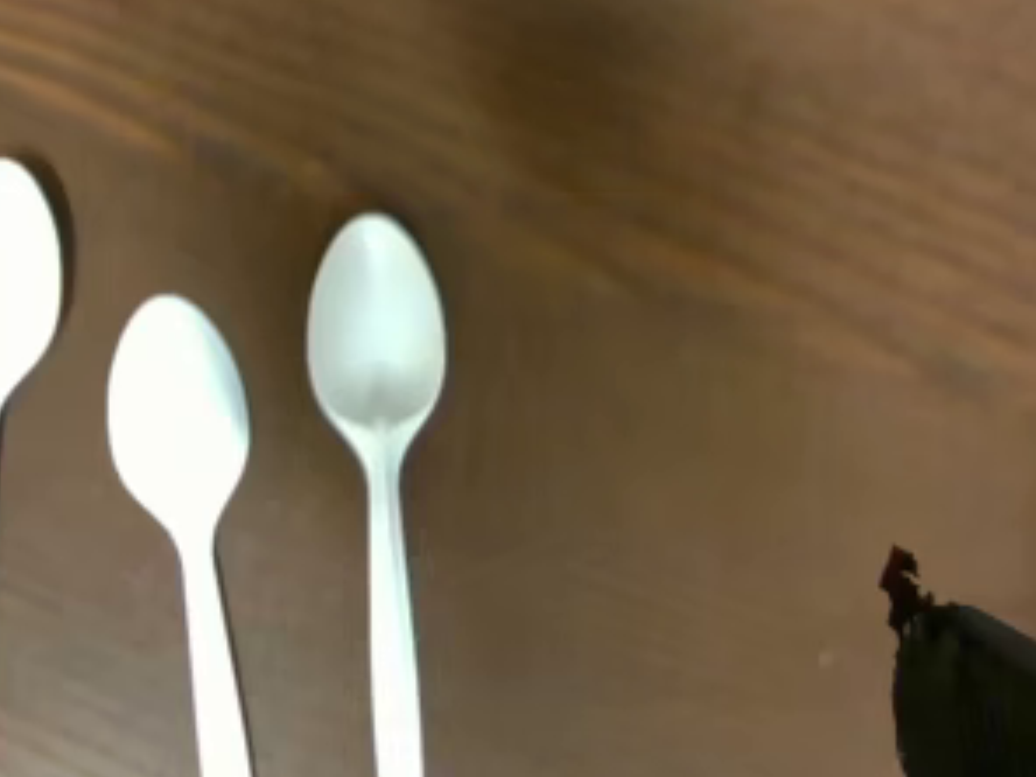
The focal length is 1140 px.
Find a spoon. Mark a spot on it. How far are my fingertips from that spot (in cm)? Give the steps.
Where the fingertips would meet: pixel (341, 667), depth ≈ 9.5 cm
Spoon: pixel (379, 313), depth ≈ 30.9 cm
Ahead = object depth - fingertip depth = 30.9 - 9.5 = 21.4 cm
Right of the fingertips ≈ 0.8 cm
Down from the fingertips ≈ -2.1 cm
Distance = sqrt(ahead^2 + right^2 + down^2) = sqrt(21.4^2 + 0.8^2 + (-2.1)^2) = 21.5 cm
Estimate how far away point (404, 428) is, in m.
0.31
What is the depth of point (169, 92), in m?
0.34
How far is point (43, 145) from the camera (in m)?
0.33
